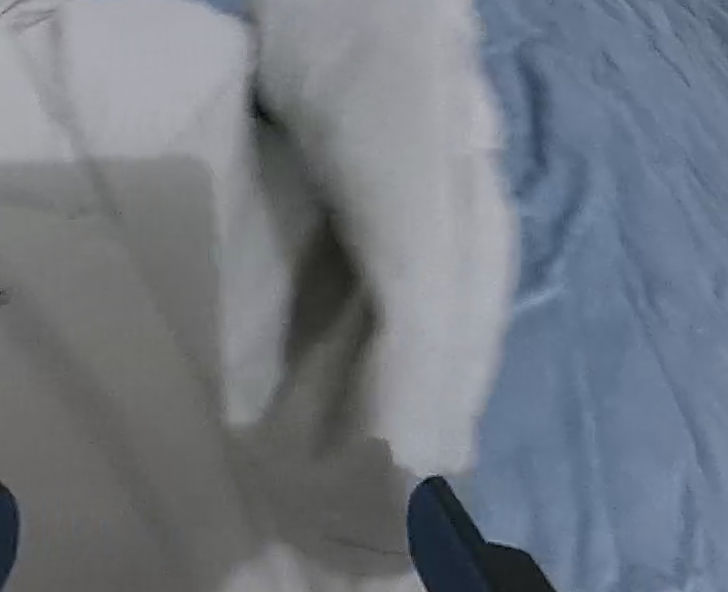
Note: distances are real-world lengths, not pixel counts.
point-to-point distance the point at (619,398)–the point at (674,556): 0.079 m
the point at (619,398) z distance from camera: 0.282 m
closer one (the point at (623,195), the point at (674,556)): The point at (674,556)
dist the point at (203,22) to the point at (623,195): 0.266 m
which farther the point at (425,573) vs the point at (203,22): The point at (203,22)
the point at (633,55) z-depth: 0.509 m
